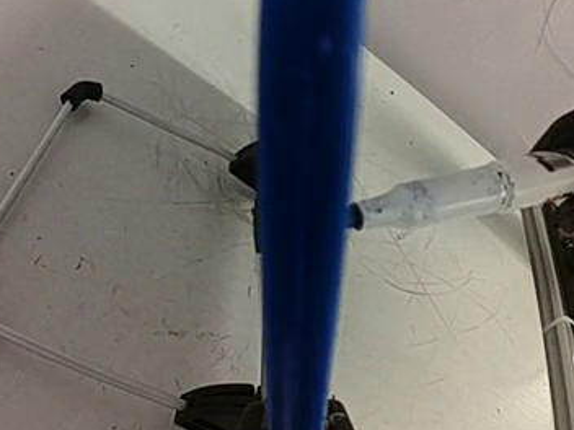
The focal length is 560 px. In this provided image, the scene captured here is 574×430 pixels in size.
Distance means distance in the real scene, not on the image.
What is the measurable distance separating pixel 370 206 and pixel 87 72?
10.53 inches

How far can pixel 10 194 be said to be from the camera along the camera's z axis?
0.225 metres

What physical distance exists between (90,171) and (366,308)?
0.173 m

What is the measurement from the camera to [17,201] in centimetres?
22.5

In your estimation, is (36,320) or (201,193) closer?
(36,320)

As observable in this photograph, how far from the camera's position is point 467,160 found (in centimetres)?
58.1

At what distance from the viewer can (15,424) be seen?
170 mm

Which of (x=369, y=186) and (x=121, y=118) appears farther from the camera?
(x=369, y=186)

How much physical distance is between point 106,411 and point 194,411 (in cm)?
3.5

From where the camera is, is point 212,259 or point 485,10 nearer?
point 212,259

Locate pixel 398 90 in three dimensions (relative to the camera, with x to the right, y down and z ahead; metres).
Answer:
(0.123, -0.135, 0.589)

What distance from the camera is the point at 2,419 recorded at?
168 mm

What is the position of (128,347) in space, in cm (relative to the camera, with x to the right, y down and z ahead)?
(-6.5, 5.5, 21.8)

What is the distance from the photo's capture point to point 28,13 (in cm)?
30.3

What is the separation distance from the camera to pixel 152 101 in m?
0.325

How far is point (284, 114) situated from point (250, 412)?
0.215 feet

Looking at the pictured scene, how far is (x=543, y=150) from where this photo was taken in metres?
0.100
